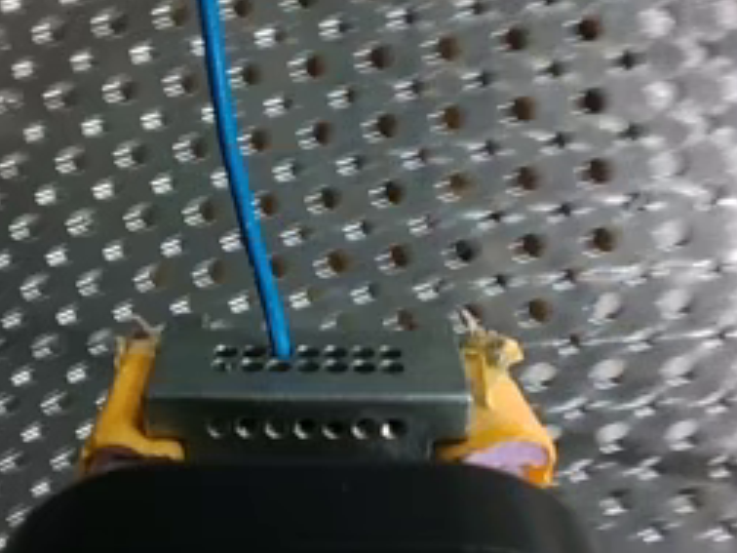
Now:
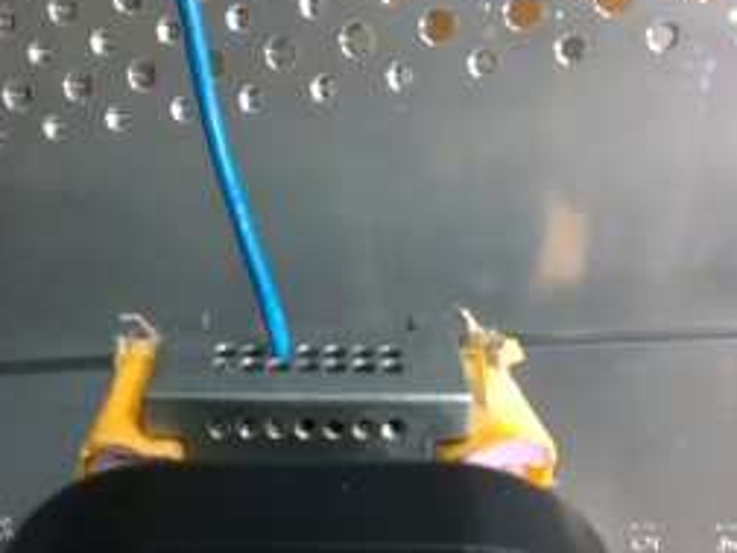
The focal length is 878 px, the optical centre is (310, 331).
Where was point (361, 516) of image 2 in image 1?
on the gripper
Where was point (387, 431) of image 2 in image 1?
moved
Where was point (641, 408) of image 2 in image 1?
out of view
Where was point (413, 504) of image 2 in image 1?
on the gripper
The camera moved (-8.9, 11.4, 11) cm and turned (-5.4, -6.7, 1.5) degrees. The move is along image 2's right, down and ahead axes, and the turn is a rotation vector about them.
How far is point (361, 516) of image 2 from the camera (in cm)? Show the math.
In image 1: it moves with the camera, so can't triangulate
Estimated depth ≈ 8.2 cm
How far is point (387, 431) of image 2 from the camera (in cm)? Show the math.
In image 1: it moved, so can't triangulate
Estimated depth ≈ 11.4 cm
